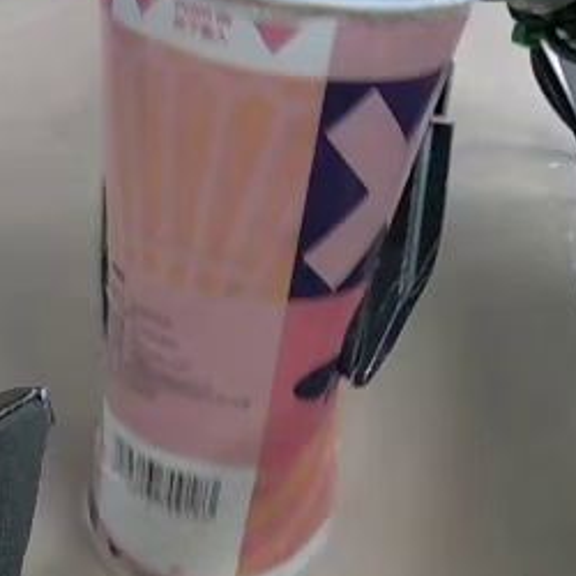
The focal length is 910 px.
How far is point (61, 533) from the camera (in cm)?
22.6
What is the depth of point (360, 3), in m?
0.130
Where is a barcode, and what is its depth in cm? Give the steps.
Pixel: (183, 494)
Endpoints: (111, 461), (217, 505)
Apparent size = √((217 - 111)² + (505 - 461)²) = 115 px
Actual size ≈ 2.5 cm
Depth = focal length × actual size / apparent size = 910 × 2.5 / 115 = 19.8 cm
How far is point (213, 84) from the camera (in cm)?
13.8
